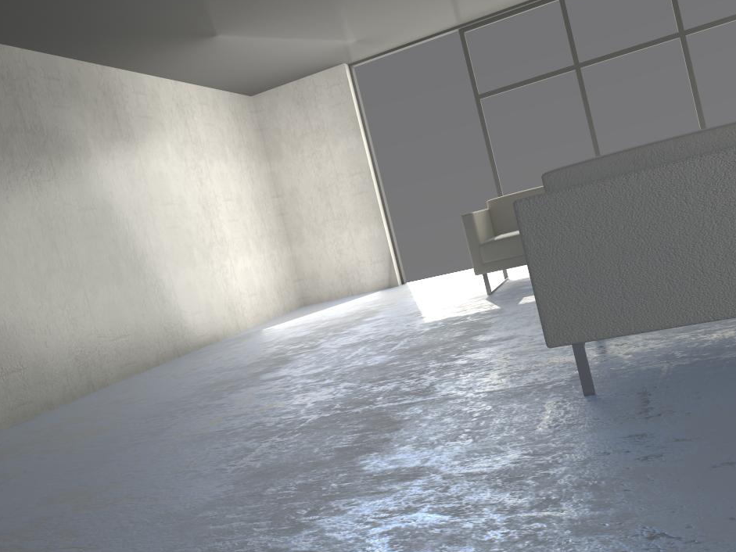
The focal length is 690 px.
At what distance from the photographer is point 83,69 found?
5449mm

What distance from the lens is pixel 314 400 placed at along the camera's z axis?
283 centimetres

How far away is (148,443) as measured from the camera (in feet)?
9.13

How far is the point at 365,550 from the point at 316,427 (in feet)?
3.45

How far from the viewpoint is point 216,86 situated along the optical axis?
23.5ft

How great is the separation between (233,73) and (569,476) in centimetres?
617

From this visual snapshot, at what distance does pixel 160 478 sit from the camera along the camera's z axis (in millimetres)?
2232

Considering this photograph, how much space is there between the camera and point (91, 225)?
5.19m

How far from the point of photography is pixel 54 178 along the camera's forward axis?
4.94 meters

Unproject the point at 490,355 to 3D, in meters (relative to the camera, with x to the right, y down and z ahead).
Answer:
(0.51, 0.33, 2.87)

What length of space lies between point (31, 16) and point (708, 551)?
4777 mm

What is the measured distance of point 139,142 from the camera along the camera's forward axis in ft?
19.4

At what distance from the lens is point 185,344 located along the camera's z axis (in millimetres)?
5930

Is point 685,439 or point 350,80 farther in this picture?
point 350,80

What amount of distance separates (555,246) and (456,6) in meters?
5.15

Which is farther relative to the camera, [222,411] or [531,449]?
[222,411]

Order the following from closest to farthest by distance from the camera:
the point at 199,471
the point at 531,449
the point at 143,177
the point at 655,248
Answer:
the point at 531,449, the point at 655,248, the point at 199,471, the point at 143,177

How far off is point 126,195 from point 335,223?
2.70m

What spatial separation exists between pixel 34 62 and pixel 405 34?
11.6 feet

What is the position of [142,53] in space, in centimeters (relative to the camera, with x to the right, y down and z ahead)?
(-184, -182, 563)

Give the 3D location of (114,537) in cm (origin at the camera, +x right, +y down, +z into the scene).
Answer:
(-65, 67, 178)

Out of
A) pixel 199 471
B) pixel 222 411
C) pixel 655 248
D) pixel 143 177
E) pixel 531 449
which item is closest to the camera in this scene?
pixel 531 449

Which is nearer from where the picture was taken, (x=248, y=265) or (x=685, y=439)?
(x=685, y=439)
